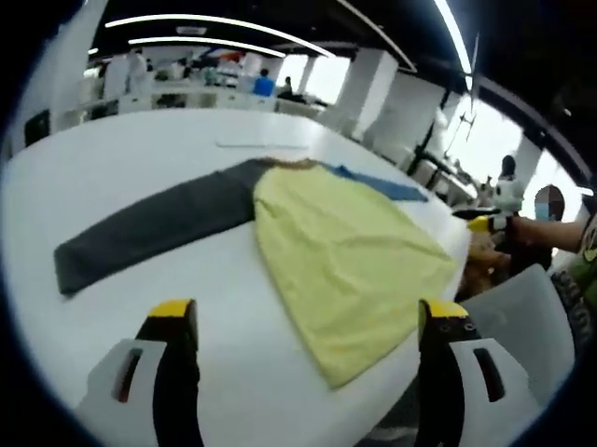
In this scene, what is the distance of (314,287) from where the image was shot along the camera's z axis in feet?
0.667

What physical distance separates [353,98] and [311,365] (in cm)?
472.2

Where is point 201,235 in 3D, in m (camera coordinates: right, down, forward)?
(-0.125, 0.020, 0.213)

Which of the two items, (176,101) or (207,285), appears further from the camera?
(176,101)

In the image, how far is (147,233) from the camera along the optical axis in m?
0.181

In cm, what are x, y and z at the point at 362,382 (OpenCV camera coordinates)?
(5.1, 14.8, 12.8)

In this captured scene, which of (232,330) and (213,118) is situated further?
(213,118)

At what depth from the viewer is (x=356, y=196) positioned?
0.414m

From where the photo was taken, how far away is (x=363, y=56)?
3268 mm

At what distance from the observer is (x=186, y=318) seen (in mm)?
76

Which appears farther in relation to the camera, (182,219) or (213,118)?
(213,118)

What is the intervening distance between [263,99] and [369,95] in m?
2.624

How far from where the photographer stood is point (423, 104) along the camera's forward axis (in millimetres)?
3432

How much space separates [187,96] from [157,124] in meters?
4.373

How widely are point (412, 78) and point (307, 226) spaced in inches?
208.88

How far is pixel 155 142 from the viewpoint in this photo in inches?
14.60

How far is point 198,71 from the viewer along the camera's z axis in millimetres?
3766

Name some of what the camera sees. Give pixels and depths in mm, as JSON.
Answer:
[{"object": "white worktop", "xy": [140, 186], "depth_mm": 235}, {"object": "yellow garment", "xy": [344, 270], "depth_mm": 237}, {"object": "dark grey strip", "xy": [149, 229], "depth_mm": 186}]
